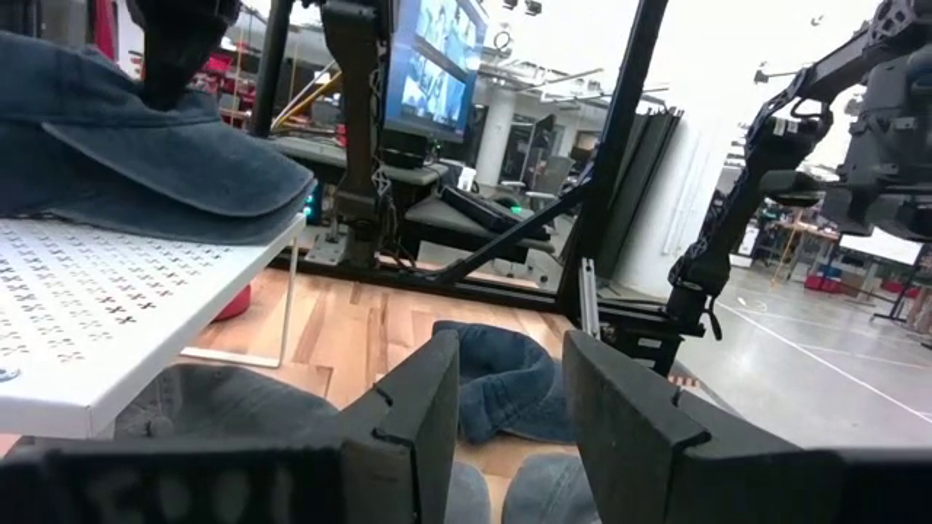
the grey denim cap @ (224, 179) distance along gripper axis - 17 centimetres
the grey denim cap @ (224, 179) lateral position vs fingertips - 15 centimetres left
